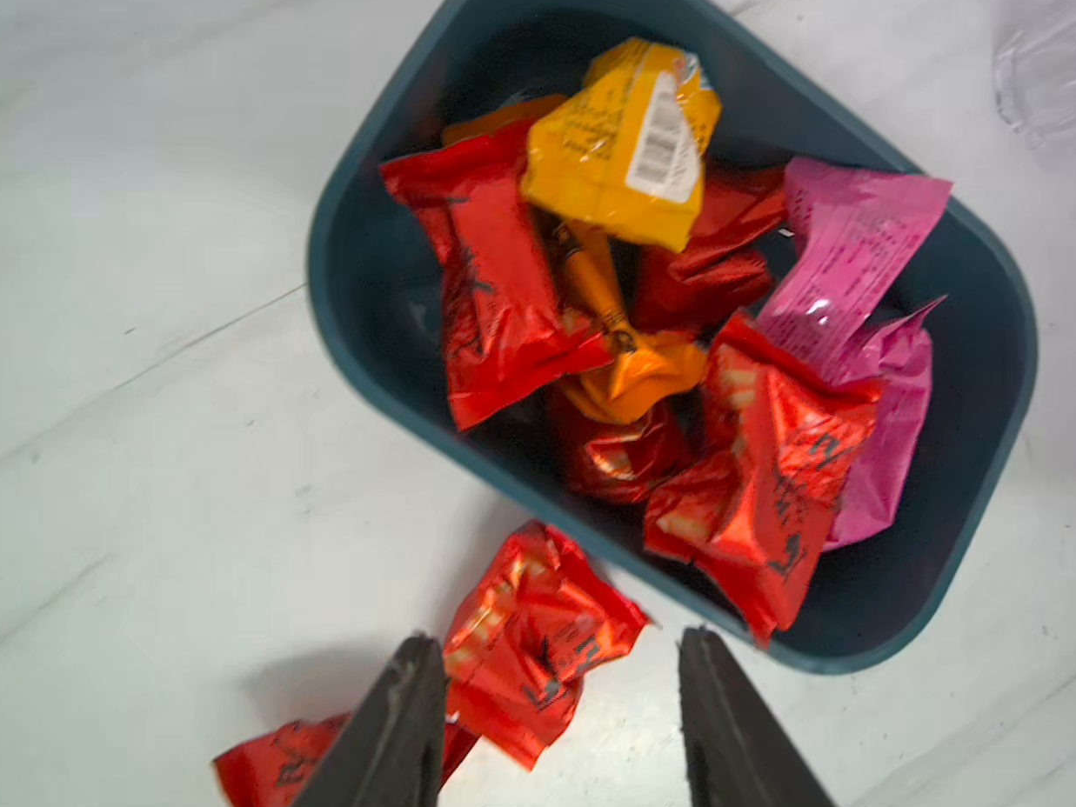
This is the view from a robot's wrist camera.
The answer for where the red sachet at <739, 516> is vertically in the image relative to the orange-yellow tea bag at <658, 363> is down.
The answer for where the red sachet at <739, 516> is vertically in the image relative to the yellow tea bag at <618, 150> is down.
